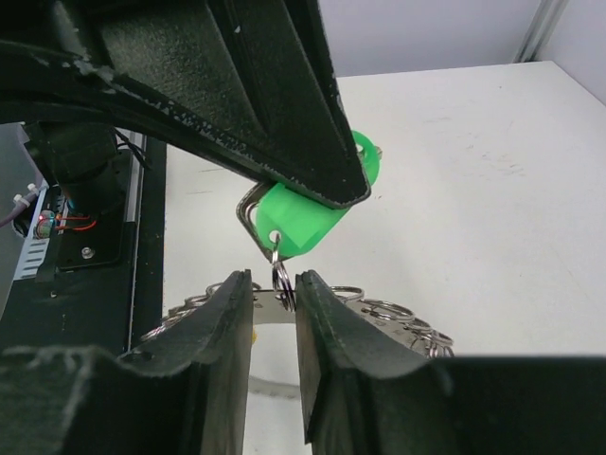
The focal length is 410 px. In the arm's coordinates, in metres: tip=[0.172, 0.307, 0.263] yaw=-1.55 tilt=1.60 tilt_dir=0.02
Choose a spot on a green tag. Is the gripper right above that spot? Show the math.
Green tag: at (290, 213)
Spot straight below the gripper: (274, 280)
Gap right in the image ≈ 0.006 m
Gap up in the image ≈ 0.005 m
Image right, in the arm's axes = (cos(yaw), sin(yaw)) = (cos(-1.55), sin(-1.55)) = (0.021, -1.000)
Image up, in the arm's axes = (-sin(yaw), cos(yaw)) = (1.000, 0.021)
Move = gap right × image right + gap up × image up = 0.006 × (0.021, -1.000) + 0.005 × (1.000, 0.021) = (0.005, -0.006) m
New position = tip + move = (0.172, 0.307) + (0.005, -0.006) = (0.177, 0.301) m
Distance to move = √(0.005² + (-0.006)²) = 0.008 m
Lined up (within 0.02 m)? 0.008 < 0.02, so yes
